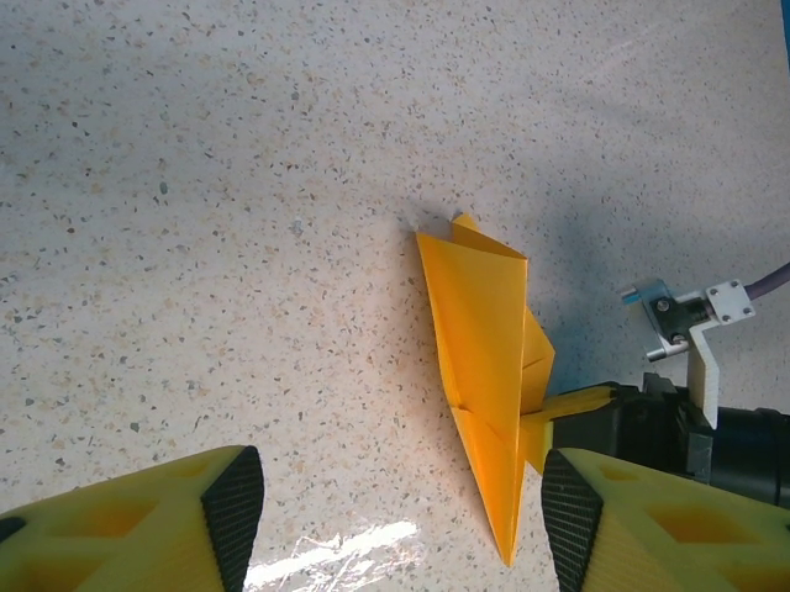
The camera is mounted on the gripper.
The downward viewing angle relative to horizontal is 59°.
